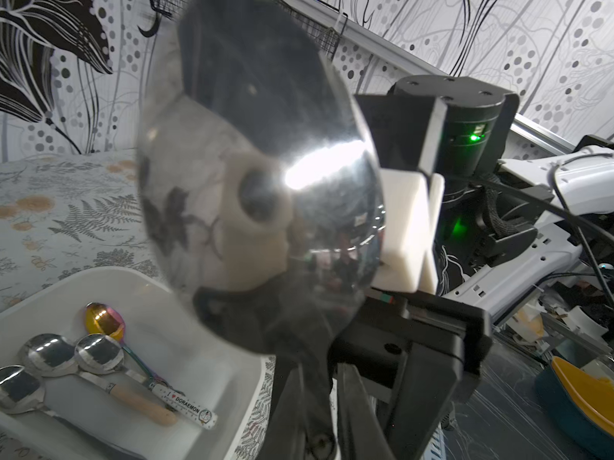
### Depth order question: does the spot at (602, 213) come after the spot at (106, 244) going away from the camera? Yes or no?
no

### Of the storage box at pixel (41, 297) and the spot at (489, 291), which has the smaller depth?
the storage box at pixel (41, 297)

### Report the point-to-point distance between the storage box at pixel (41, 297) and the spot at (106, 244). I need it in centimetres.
16.9 cm

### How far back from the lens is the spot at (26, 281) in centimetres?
34.5 cm

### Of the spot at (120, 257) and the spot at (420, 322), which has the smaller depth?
the spot at (420, 322)

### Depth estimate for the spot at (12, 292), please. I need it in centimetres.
32.9 cm

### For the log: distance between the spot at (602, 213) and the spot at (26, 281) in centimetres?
70.7 cm

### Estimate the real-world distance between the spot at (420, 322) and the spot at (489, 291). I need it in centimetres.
31.7 cm

